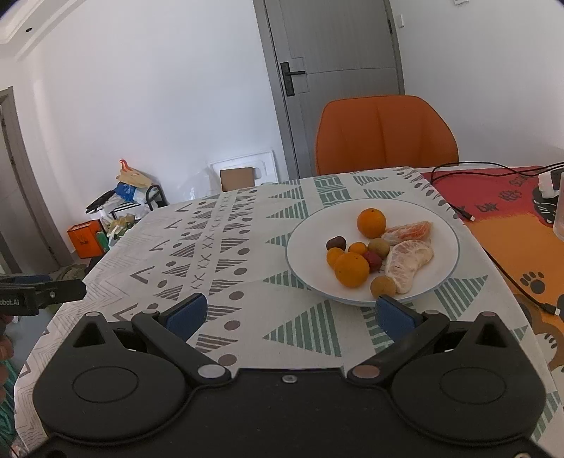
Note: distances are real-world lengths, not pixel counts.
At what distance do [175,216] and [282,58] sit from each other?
1.377 m

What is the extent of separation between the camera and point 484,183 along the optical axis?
452mm

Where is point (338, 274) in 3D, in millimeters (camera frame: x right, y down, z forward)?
(52, 44, 276)

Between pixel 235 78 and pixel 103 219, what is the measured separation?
1556 mm

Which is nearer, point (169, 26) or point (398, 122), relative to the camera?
point (398, 122)

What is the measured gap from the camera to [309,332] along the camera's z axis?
0.809ft

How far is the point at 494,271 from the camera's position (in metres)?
0.236

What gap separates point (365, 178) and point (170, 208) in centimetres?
47.6

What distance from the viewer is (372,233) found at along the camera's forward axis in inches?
13.42

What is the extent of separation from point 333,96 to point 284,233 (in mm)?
1458

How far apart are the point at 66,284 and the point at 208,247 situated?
0.850 feet

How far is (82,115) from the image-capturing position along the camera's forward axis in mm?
1530

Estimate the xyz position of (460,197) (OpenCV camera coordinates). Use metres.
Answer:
(0.323, -0.067, 0.422)

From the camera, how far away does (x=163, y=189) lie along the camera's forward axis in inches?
74.61

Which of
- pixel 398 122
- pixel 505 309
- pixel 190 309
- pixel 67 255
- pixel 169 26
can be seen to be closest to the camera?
pixel 190 309

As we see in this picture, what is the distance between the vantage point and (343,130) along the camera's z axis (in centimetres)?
75.7

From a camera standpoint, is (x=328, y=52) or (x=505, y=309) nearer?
(x=505, y=309)

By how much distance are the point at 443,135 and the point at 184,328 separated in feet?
2.850

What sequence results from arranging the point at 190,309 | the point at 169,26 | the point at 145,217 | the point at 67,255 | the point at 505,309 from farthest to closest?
1. the point at 67,255
2. the point at 169,26
3. the point at 145,217
4. the point at 505,309
5. the point at 190,309

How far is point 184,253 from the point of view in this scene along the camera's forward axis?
411 millimetres

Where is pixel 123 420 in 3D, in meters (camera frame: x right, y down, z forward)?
(-0.033, 0.037, 0.034)

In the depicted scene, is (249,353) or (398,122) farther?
(398,122)

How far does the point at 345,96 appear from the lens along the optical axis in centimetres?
152.5
